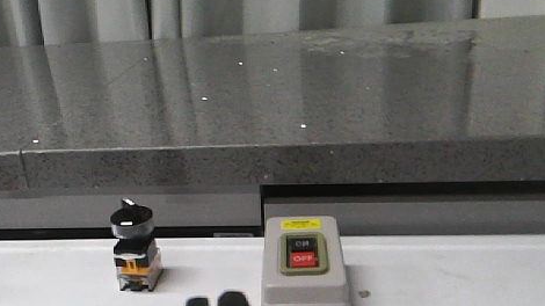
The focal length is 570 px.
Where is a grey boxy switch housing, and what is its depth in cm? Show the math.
Location: (305, 294)
Endpoints: (262, 279), (346, 279)
Span in pixels = 346 - 262 = 84 px
Real span ≈ 5.5 cm
Depth = focal length × real span / span in pixels = 570 × 5.5 / 84 = 37.3 cm
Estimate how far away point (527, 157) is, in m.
0.46
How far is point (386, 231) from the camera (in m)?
0.53
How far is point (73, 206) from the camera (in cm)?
55.9
